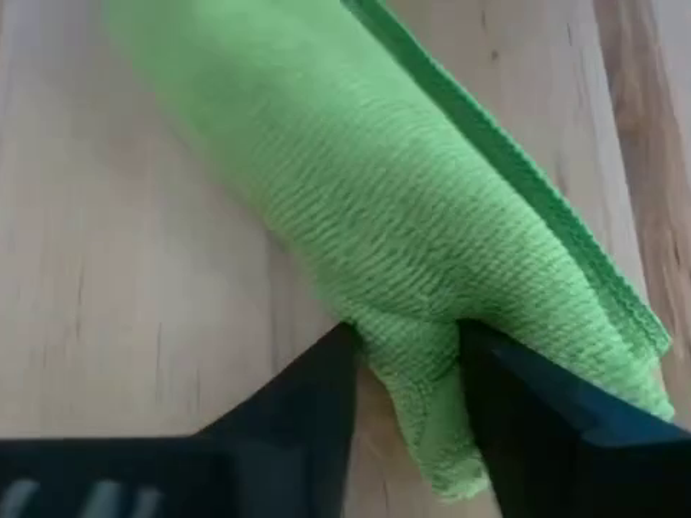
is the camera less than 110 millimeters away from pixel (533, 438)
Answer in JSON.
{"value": true}
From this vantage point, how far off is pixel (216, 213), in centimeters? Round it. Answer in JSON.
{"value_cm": 11}
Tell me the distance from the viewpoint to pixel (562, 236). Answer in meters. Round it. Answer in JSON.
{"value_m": 0.10}
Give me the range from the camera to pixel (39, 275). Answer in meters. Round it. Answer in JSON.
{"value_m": 0.11}
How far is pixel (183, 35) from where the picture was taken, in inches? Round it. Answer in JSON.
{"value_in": 4}
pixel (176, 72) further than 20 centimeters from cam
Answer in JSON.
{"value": false}
